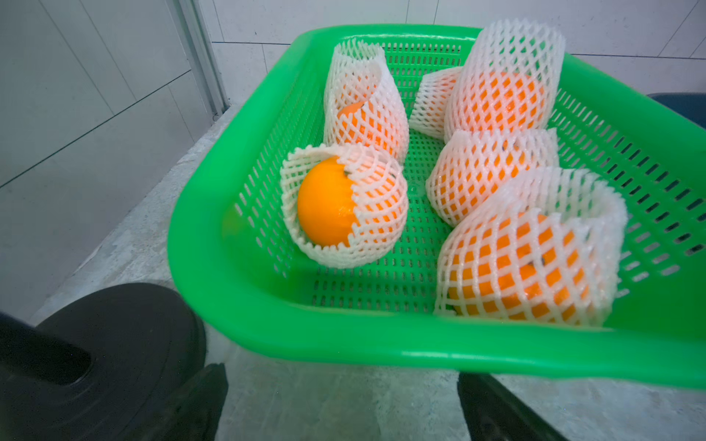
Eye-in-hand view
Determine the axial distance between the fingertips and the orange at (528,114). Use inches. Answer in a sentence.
The along-axis distance from the fingertips to the orange at (528,114) works out to 6.0 in.
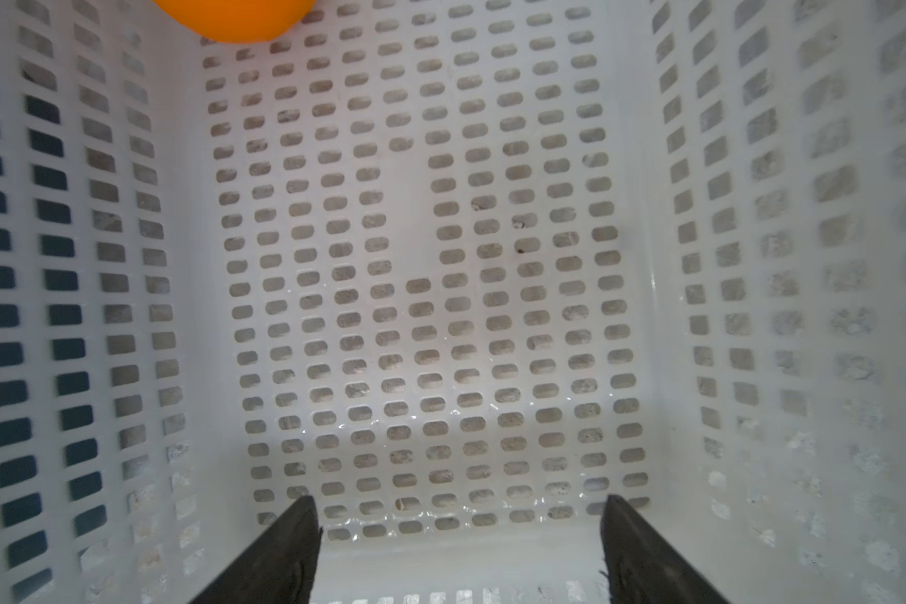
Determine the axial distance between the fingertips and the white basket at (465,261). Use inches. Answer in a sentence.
The along-axis distance from the fingertips to the white basket at (465,261) works out to 3.1 in.
